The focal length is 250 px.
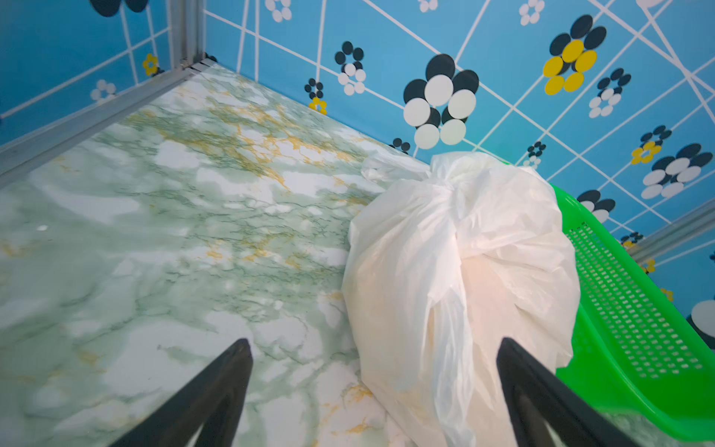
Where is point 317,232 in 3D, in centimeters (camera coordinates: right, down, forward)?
(-6.6, 2.8, 30.2)

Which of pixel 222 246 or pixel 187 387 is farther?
pixel 222 246

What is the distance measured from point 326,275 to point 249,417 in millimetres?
124

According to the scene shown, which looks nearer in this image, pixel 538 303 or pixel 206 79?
pixel 538 303

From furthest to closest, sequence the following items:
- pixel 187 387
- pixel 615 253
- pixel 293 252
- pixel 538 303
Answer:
1. pixel 615 253
2. pixel 293 252
3. pixel 538 303
4. pixel 187 387

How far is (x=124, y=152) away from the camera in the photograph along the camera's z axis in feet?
0.846

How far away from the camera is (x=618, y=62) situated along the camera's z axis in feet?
1.480

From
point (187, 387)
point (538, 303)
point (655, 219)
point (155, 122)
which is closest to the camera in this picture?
point (187, 387)

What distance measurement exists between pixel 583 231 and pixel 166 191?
0.678 m

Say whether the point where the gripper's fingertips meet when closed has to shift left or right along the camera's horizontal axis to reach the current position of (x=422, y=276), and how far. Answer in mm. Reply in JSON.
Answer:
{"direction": "right", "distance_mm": 34}

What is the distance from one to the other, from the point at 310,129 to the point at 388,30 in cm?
21.0

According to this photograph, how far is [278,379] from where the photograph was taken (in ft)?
0.639

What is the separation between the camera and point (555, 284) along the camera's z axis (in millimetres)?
211

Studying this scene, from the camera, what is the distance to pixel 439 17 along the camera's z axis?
422mm

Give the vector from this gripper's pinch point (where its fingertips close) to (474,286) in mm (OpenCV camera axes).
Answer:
(77, 5, 94)

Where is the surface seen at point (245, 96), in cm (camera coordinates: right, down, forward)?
(-21.2, -17.4, 41.5)

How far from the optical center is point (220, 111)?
36.3 cm

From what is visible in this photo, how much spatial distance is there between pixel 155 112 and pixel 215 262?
0.219 metres

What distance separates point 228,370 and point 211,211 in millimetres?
220

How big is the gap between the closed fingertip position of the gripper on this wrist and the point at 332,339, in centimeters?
15.6

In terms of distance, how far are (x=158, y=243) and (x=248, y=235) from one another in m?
0.072

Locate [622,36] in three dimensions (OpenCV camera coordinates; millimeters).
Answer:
(428, -275, 426)

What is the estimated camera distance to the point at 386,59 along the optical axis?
1.522ft

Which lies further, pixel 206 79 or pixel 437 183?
pixel 206 79

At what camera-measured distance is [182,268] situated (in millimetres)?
214

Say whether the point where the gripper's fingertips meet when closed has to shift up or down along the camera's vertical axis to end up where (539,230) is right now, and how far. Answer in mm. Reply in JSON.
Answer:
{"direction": "up", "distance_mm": 33}

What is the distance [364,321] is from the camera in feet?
0.646
